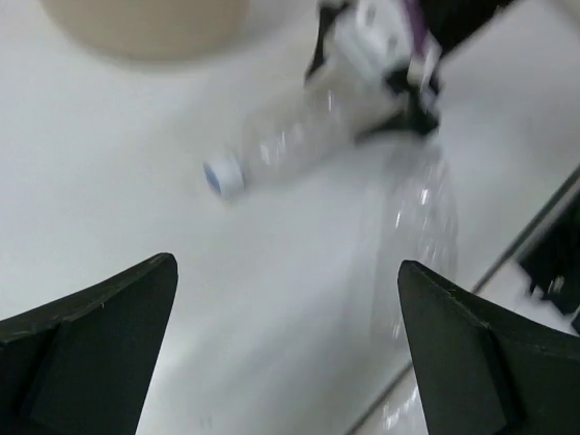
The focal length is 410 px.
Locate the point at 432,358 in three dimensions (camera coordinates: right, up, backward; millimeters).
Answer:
(39, -38, -109)

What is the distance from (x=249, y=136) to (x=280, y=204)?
7.1 centimetres

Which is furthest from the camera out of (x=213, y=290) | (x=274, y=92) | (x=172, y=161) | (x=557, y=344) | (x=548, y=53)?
(x=548, y=53)

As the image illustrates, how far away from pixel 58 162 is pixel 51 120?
0.128 ft

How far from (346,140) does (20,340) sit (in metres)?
0.359

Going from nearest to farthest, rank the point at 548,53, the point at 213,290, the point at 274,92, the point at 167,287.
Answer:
the point at 167,287, the point at 213,290, the point at 274,92, the point at 548,53

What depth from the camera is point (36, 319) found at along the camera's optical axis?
3.43 inches

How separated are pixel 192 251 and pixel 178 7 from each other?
0.207 metres

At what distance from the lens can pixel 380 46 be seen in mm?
228

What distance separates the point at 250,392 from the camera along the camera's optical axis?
307 mm

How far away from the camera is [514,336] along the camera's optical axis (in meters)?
0.075

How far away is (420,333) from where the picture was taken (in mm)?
119

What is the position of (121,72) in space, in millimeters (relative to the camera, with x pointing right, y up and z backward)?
(-152, 132, -372)

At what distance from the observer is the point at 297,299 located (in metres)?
0.339

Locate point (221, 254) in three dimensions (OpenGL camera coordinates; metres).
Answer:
(-0.056, -0.031, -0.337)

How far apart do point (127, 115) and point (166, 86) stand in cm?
4.6

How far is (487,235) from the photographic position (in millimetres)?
404

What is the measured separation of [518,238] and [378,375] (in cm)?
21.1

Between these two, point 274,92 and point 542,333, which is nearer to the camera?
point 542,333

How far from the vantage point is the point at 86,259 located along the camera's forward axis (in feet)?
1.028

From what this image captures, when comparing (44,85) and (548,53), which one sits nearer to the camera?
(44,85)

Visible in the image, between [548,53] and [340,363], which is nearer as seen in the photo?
[340,363]

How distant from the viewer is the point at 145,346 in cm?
12.3
